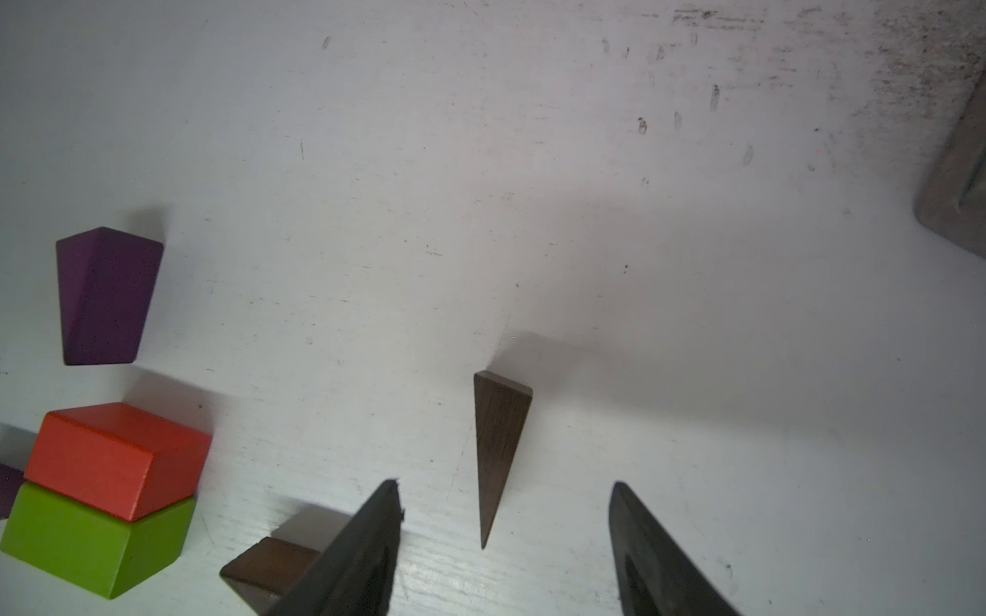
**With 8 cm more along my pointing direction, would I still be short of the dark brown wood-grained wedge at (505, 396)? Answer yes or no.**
No.

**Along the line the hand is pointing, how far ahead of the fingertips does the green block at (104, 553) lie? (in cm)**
Something like 2.6 cm.

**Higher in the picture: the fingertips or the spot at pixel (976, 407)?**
The spot at pixel (976, 407) is higher in the picture.

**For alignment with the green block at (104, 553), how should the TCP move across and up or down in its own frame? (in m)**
Move 0.172 m to the left and 0.069 m down.

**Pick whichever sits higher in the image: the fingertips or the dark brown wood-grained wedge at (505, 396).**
In the image, the dark brown wood-grained wedge at (505, 396) appears higher than the fingertips.

